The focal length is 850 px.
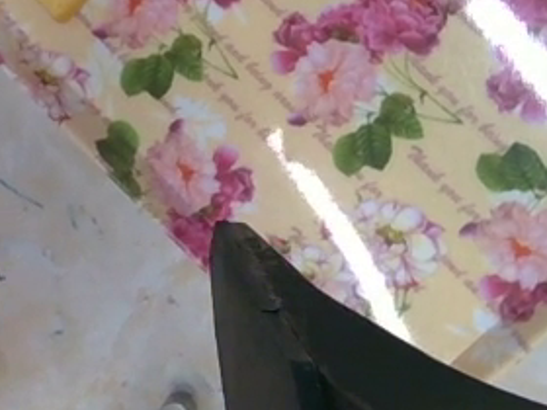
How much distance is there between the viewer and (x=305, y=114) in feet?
1.07

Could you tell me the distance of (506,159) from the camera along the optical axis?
32.2cm

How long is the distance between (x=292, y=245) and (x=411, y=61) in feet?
0.27

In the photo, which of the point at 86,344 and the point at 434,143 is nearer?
the point at 434,143

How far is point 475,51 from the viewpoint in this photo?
31.6 cm

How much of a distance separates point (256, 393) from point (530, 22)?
242mm

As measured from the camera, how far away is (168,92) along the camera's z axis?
332 millimetres

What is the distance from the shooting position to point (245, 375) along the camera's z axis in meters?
0.11

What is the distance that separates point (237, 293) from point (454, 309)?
0.745 ft

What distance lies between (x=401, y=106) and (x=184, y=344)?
130 millimetres

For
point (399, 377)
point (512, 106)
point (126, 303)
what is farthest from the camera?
point (126, 303)

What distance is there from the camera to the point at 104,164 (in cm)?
32.8

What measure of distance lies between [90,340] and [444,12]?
19.4 cm

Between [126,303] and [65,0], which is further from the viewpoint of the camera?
[126,303]

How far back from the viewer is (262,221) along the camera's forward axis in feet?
1.11

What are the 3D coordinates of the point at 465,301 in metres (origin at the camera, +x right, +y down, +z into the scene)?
(0.069, 0.035, 0.334)

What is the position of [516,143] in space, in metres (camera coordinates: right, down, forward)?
(0.085, -0.023, 0.320)

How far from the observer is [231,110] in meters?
0.33

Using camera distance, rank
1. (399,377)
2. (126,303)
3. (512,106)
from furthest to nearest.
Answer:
(126,303)
(512,106)
(399,377)

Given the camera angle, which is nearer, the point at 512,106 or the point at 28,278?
the point at 512,106

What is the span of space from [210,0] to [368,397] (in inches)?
10.46

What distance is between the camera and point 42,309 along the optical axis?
36.0 cm

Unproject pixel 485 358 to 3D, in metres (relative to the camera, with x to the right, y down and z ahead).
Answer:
(0.074, 0.054, 0.328)
